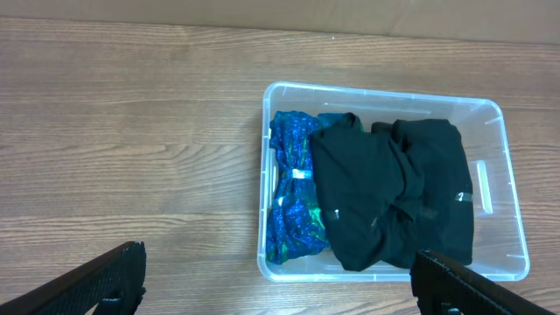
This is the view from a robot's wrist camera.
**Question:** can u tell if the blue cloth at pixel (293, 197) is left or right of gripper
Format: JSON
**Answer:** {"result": "right"}

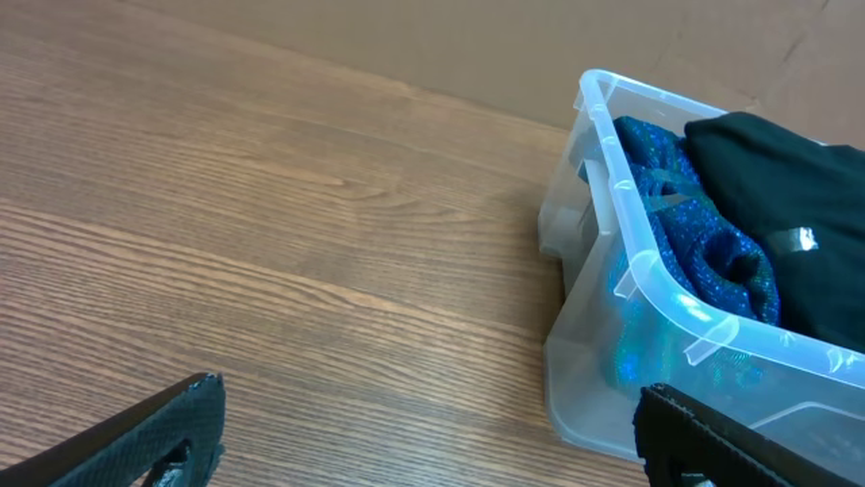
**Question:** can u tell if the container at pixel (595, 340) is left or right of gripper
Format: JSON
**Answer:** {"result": "right"}

